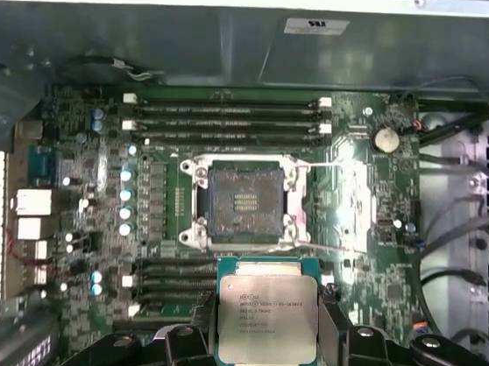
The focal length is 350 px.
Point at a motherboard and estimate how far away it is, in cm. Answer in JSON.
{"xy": [170, 192], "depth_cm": 27.3}
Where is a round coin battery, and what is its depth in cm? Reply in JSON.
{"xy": [388, 138], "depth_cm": 27.9}
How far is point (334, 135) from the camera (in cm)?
28.3
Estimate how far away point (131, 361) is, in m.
0.097
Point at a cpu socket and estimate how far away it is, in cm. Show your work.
Pixel: (246, 200)
Endpoints: (192, 202), (301, 202)
Apparent size = 301 − 192 = 109 px
True size ≈ 8.5 cm
Distance from the camera = focal length × true size / apparent size = 350 × 8.5 / 109 = 27.3 cm
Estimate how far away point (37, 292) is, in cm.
25.4
